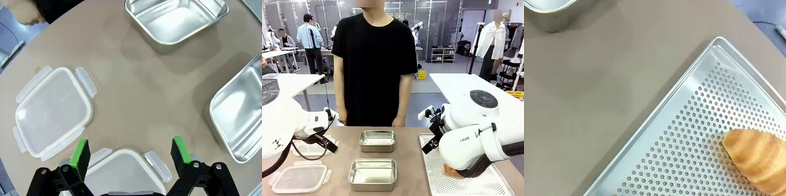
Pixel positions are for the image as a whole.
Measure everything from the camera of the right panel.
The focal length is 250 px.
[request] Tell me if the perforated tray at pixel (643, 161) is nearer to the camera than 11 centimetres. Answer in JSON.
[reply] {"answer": false}
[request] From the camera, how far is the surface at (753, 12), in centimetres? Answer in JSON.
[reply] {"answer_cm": 162.9}
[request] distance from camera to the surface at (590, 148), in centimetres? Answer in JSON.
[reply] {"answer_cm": 25.2}
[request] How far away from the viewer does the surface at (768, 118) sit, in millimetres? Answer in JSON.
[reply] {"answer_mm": 325}
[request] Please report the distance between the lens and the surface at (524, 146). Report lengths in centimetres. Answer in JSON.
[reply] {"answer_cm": 23.3}
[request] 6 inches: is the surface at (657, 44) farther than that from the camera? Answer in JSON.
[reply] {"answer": true}
